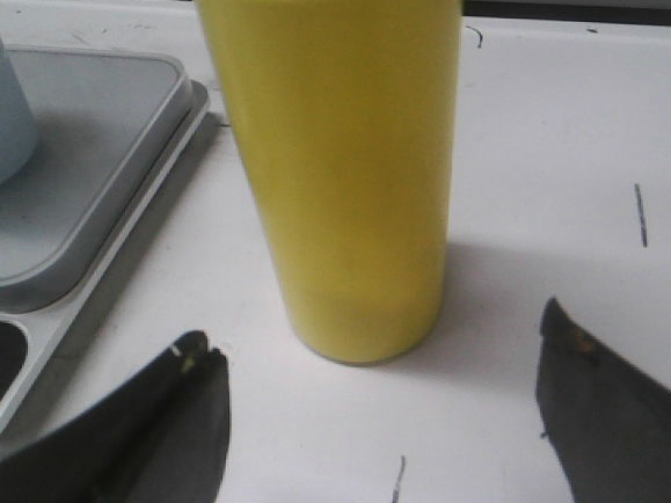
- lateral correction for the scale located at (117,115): left: 118 mm
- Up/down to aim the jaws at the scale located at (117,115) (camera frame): up
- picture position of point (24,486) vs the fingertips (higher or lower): lower
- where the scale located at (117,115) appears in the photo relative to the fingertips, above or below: above
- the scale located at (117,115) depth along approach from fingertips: 161 mm
